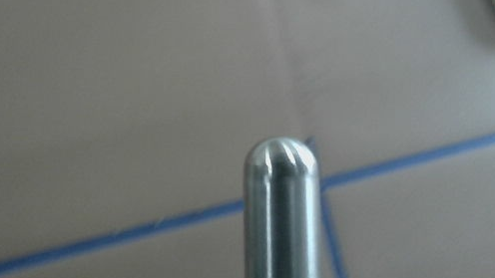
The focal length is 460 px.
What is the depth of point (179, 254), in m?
0.343
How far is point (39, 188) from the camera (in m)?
0.341
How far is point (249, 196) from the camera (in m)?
0.128
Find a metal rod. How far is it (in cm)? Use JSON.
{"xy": [281, 167], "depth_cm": 12.4}
